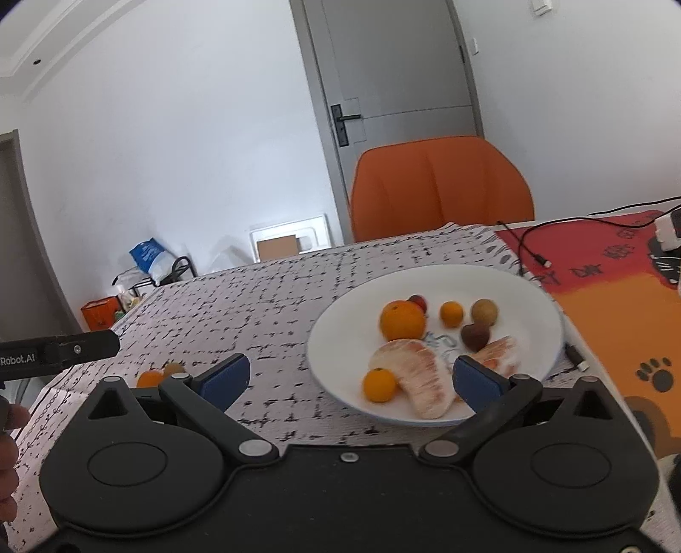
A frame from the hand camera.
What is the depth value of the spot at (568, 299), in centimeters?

about 28.7 centimeters

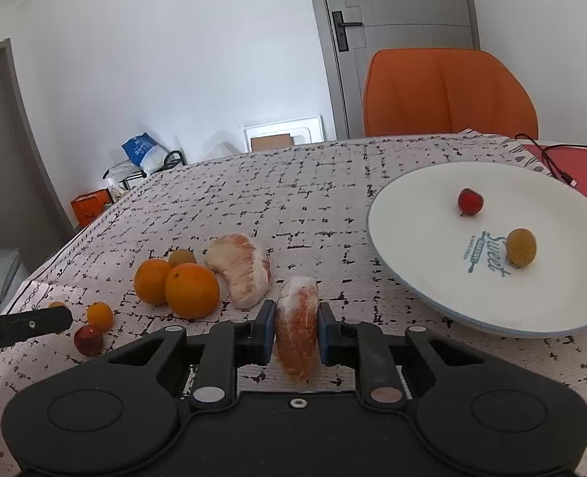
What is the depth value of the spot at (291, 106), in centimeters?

about 159.6 centimeters

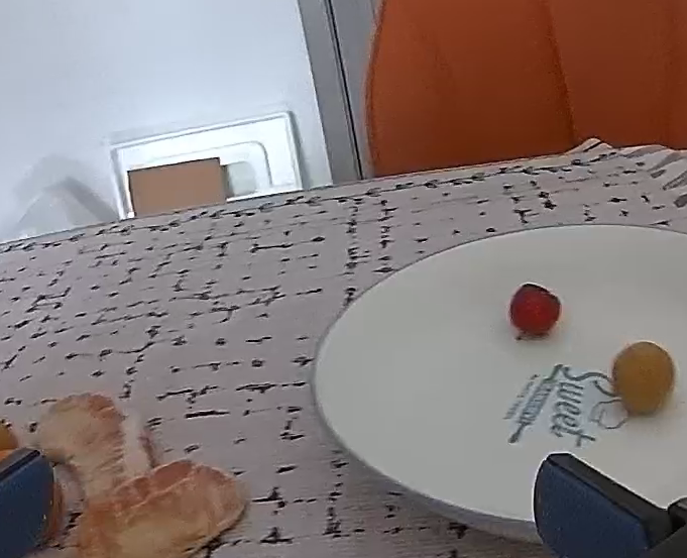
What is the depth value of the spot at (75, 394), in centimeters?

about 36.5 centimeters

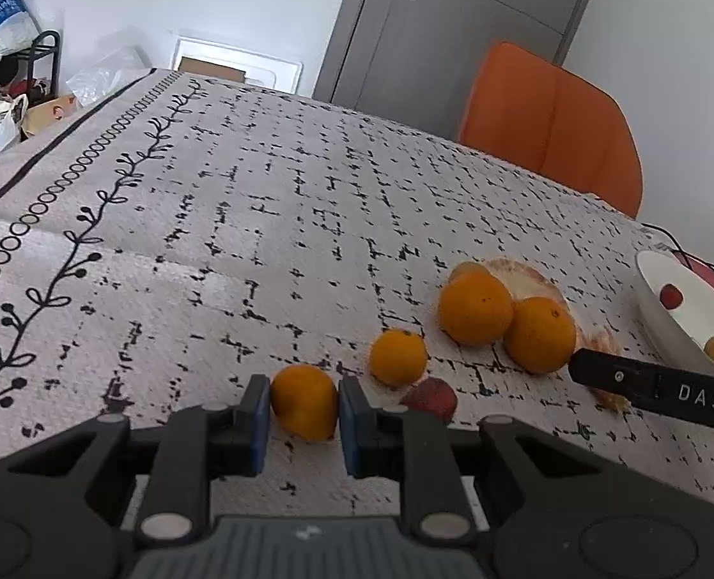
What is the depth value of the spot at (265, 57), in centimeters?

about 152.9 centimeters

